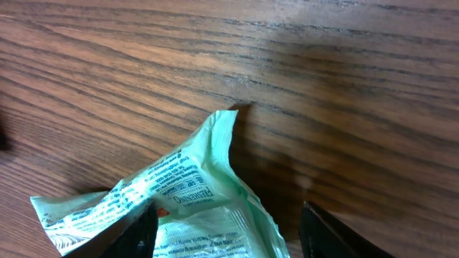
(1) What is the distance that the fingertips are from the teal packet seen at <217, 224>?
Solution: 0.007 m
